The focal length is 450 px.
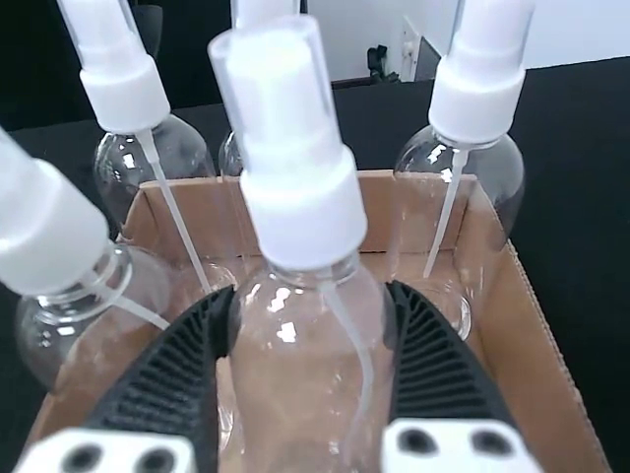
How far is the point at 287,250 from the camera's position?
0.294ft

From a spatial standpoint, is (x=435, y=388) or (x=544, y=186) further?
(x=544, y=186)

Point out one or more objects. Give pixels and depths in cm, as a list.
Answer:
- bottle (286, 414): 11.3 cm

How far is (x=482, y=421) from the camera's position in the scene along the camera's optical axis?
8.3 centimetres

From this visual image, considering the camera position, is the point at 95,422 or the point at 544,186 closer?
the point at 95,422

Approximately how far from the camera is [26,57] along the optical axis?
608 millimetres

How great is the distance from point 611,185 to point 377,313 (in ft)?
0.71

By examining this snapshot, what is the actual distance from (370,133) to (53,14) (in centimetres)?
53.5

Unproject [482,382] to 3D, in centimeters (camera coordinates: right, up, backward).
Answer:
(3.6, -3.1, -9.3)

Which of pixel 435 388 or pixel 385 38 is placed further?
pixel 385 38

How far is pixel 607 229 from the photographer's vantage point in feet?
0.77

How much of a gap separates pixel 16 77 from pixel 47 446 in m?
0.69

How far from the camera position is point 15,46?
593 millimetres

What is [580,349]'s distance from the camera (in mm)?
194

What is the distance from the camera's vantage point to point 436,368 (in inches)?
3.79

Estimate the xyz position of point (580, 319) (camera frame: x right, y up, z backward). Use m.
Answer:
(0.122, -0.039, -0.203)

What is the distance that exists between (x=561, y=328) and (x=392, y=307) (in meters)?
0.13

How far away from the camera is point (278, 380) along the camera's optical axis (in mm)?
108
